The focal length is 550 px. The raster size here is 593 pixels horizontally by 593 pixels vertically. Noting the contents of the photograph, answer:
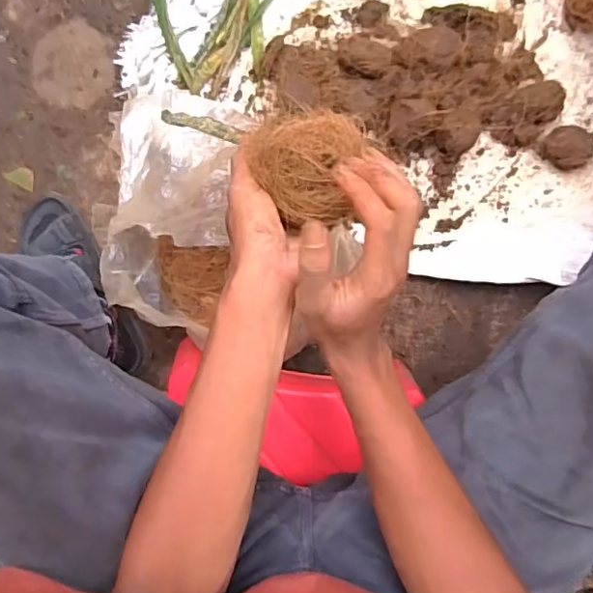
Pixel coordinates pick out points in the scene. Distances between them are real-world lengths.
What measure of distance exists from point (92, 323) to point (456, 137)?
488mm

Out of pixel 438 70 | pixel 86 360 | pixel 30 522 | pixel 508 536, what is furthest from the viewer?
pixel 438 70

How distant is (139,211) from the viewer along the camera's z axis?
63.9 cm

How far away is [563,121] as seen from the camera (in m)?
0.784

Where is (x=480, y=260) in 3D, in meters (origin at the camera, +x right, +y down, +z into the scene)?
(0.226, -0.051, 0.761)

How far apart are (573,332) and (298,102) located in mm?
403

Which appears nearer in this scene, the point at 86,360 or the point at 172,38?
the point at 86,360

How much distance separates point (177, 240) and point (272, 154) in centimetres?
20.8

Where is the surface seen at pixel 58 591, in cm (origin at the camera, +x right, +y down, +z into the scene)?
(-14.9, 18.2, 33.4)

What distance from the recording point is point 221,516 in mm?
396

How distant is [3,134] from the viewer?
733mm

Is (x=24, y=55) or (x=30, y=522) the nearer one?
(x=30, y=522)

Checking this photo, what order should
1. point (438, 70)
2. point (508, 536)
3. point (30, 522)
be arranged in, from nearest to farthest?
point (30, 522), point (508, 536), point (438, 70)

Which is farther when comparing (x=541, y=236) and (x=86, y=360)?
(x=541, y=236)

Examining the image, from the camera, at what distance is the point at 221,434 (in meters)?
0.394

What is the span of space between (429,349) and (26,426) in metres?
0.570

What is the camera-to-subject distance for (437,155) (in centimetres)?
76.5

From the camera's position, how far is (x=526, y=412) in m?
0.542

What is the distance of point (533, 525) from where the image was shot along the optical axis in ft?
1.640

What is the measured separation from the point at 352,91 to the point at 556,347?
1.278 ft

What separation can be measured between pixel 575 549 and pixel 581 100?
1.823 ft

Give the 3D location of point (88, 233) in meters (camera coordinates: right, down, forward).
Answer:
(-0.294, -0.089, 0.729)

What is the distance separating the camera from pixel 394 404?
42.5 cm
